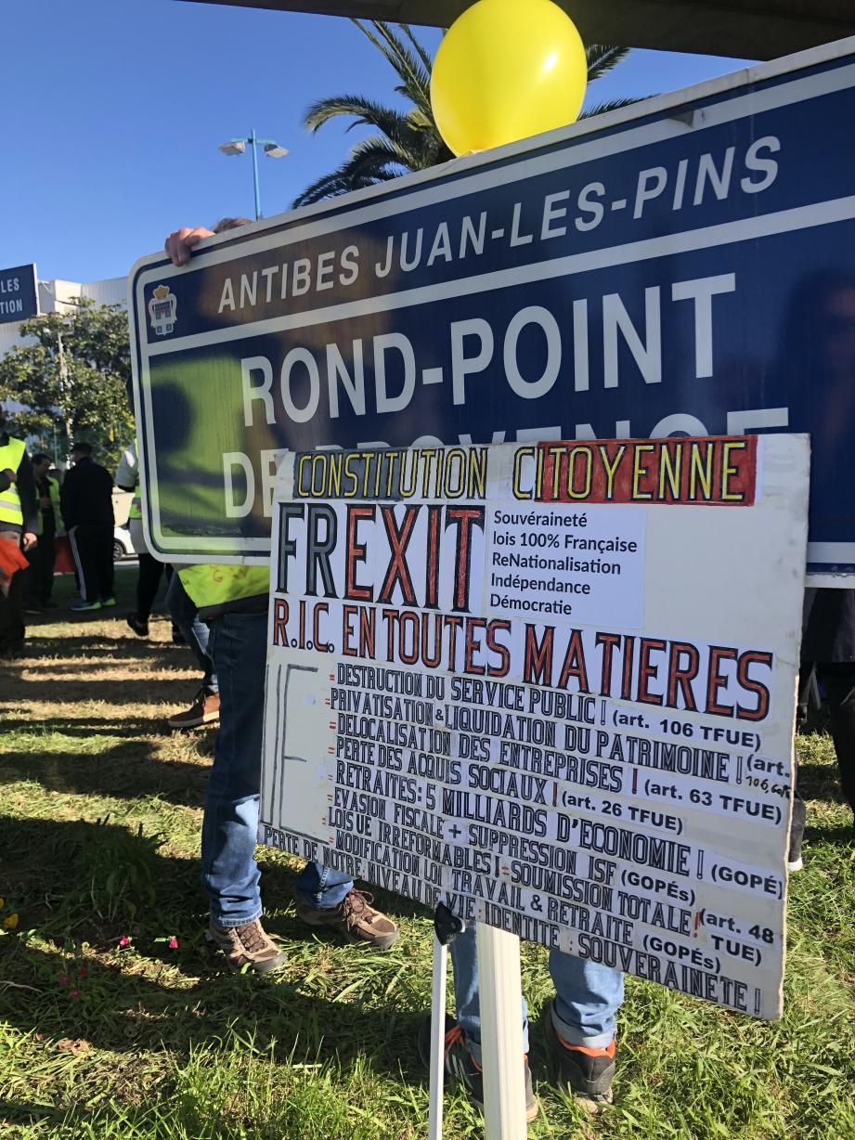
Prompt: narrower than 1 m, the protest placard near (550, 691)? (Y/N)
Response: Y.

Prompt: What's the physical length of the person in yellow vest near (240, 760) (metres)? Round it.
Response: 1.6

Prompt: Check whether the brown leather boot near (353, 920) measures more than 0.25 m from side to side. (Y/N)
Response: N.

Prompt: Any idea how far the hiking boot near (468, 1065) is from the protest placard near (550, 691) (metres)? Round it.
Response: 0.9

